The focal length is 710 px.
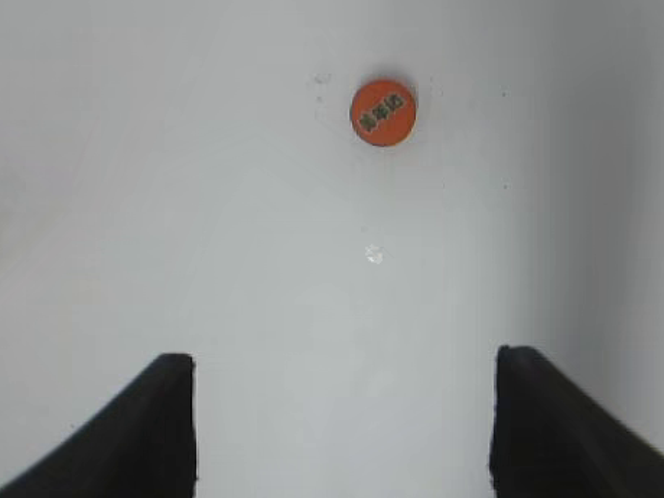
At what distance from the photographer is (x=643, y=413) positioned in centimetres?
31.2

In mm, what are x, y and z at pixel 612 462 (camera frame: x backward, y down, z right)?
(-82, 25, 33)

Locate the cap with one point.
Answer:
(381, 111)

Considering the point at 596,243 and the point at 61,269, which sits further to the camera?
the point at 61,269

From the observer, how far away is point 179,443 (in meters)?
0.108

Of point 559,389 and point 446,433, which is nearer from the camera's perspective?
point 559,389

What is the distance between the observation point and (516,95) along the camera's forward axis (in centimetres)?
29.9

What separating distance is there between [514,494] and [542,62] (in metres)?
0.229

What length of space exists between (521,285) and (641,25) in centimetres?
11.7

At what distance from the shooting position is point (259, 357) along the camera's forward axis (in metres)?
0.338

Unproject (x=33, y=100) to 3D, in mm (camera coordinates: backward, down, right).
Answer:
(-337, -69, -139)

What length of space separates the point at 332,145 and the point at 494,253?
8.6 cm

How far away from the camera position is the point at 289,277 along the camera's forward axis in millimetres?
328

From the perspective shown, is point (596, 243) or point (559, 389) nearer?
point (559, 389)

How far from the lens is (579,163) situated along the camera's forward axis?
0.299m

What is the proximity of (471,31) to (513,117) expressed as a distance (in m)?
0.040

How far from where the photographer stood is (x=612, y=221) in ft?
0.986

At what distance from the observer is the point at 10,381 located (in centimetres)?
36.2
